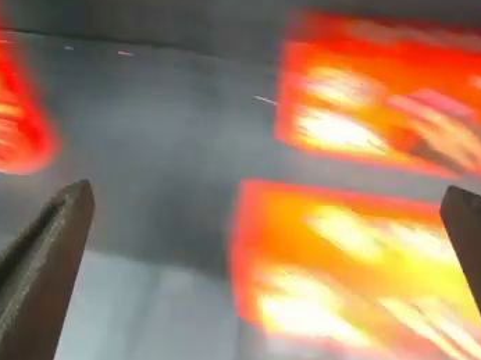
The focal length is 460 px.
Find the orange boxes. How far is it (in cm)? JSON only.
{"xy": [435, 79], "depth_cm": 32.0}
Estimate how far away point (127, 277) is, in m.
0.343
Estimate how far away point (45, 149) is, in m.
0.401
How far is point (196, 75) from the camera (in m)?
0.435
